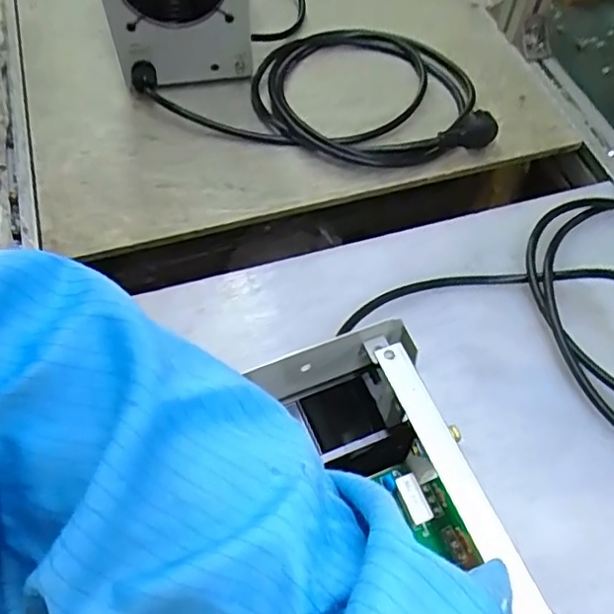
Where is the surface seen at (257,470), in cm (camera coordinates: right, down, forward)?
(-1.5, 5.0, 18.5)

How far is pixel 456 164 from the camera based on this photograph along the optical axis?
665mm

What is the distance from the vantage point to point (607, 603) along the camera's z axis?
17.44 inches

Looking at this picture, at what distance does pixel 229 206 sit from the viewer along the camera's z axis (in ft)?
2.028

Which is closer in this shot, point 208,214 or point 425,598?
point 425,598

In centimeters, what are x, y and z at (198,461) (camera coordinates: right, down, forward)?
(-3.2, 4.6, 17.9)

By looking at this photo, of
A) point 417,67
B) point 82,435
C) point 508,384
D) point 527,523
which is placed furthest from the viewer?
point 417,67

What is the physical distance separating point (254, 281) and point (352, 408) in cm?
26.8

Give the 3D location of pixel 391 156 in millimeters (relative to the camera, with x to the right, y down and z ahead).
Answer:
(92, -164, 659)

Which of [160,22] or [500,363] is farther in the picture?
[160,22]

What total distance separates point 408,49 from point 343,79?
0.282ft

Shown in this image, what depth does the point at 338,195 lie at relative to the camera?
2.098ft

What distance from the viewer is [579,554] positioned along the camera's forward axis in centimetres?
46.1

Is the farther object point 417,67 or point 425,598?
point 417,67

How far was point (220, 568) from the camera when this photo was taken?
0.163 metres

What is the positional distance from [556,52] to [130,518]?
2.569ft

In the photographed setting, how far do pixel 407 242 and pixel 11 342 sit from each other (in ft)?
1.560

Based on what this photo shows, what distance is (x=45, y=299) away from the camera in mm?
187

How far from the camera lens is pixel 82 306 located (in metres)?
0.185

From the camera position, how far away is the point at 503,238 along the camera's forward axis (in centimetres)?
59.8

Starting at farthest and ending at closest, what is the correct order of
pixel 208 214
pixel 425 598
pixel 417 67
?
pixel 417 67, pixel 208 214, pixel 425 598

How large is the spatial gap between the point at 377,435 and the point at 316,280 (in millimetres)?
311

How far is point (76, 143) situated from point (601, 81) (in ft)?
2.080
